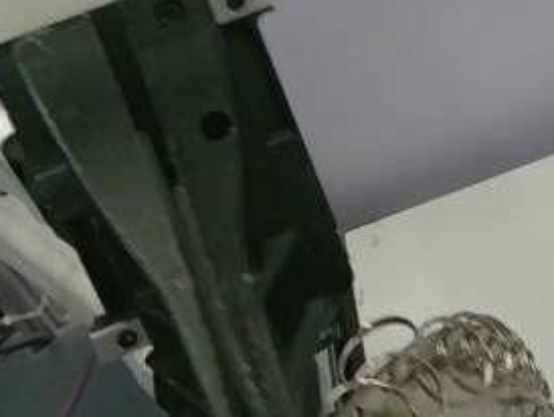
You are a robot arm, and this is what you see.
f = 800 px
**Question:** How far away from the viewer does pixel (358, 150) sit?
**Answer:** roughly 768 millimeters

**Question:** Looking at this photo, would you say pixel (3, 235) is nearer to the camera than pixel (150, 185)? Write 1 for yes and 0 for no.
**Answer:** 0

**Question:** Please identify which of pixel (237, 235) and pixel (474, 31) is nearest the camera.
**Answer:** pixel (237, 235)

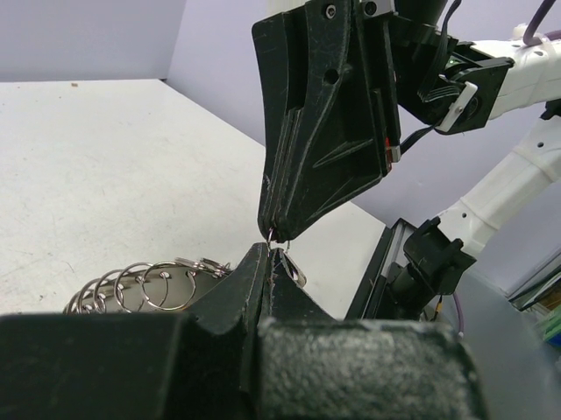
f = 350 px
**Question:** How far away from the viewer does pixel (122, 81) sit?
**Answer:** roughly 803 millimeters

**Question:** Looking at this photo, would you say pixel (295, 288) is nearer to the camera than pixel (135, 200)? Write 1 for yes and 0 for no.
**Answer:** 1

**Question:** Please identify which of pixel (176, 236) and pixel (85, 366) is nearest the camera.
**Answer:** pixel (85, 366)

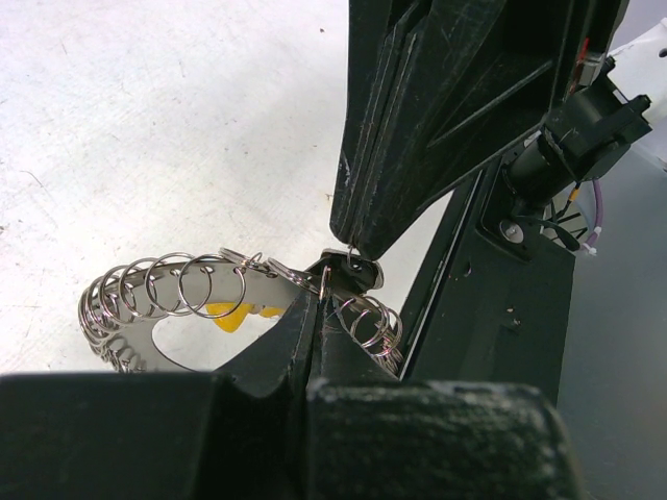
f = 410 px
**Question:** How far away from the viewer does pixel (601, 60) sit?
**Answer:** roughly 130 millimeters

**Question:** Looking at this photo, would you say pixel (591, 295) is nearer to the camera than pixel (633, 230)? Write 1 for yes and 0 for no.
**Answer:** 1

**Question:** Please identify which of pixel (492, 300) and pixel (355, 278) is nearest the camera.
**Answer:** pixel (355, 278)

